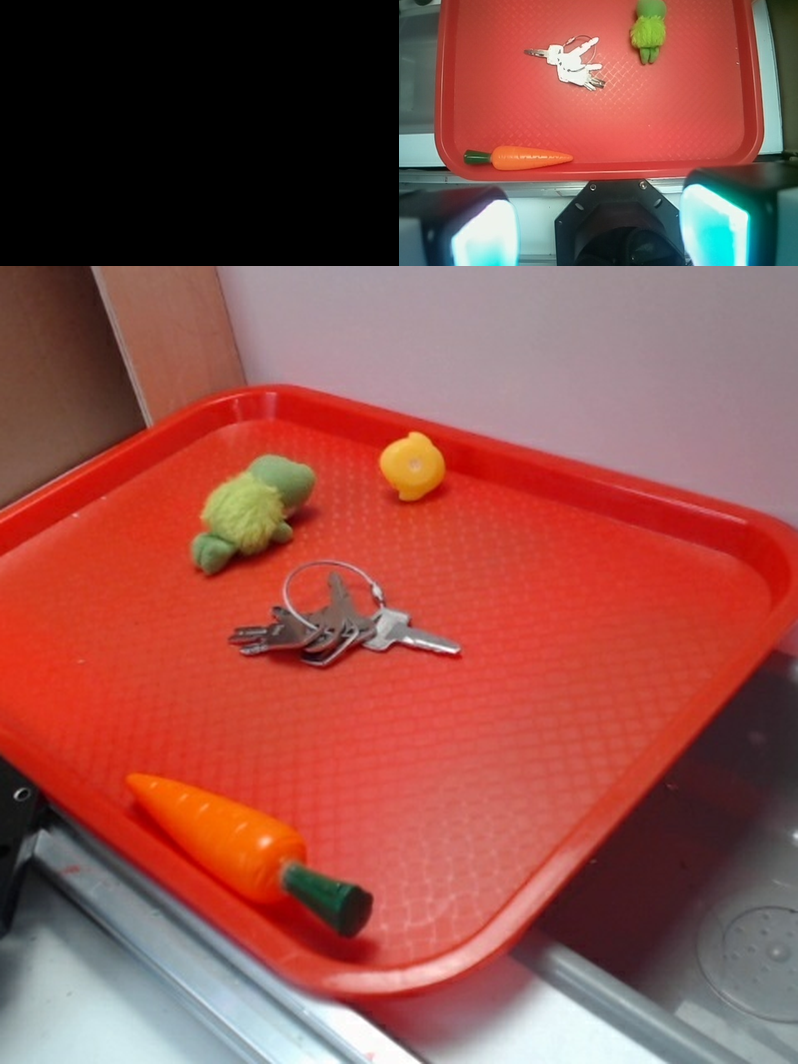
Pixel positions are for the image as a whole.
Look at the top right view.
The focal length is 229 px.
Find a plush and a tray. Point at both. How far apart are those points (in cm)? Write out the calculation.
Plush: at (648, 29), depth ~ 26.6 cm
Tray: at (668, 117), depth ~ 29.2 cm
Difference across the image ~ 10.8 cm
Depth difference = 29.2 - 26.6 = 2.6 cm
Total distance = sqrt(difference across the image**2 + depth difference**2) = sqrt(10.8**2 + 2.6**2) = 11.1 cm
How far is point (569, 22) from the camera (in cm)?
29.8
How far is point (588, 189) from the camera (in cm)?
27.2
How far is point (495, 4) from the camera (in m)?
0.299
